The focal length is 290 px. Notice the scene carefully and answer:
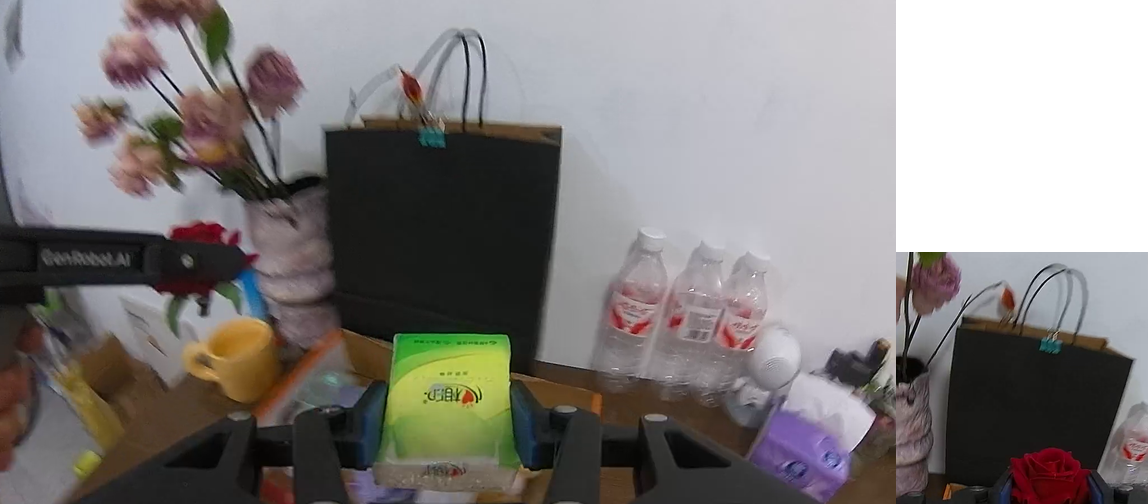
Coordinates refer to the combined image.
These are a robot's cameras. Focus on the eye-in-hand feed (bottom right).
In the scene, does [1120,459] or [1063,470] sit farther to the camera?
[1120,459]

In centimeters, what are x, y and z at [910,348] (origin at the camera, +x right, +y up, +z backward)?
(-20.4, 5.6, -49.6)

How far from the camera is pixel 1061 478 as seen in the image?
0.415 ft

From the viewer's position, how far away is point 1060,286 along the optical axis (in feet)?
1.55

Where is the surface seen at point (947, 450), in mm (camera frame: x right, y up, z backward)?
(-119, -111, -434)

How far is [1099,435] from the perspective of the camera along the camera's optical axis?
0.44m

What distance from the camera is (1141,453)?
53.5 centimetres

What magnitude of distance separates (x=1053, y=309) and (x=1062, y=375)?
0.14m

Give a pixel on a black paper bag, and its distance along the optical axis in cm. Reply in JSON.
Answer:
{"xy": [1035, 409], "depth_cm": 41.9}

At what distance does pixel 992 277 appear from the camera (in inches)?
18.22

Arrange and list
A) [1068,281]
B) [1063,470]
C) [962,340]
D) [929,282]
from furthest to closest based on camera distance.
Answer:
1. [1068,281]
2. [962,340]
3. [929,282]
4. [1063,470]

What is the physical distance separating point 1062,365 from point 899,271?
322 mm

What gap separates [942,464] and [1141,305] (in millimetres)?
512

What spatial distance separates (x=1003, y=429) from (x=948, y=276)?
0.23 meters

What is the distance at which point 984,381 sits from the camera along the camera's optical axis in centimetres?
40.2

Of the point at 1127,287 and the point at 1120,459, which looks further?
the point at 1120,459

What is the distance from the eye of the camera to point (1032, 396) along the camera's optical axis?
41.2 centimetres

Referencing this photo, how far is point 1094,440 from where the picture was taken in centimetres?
43.9
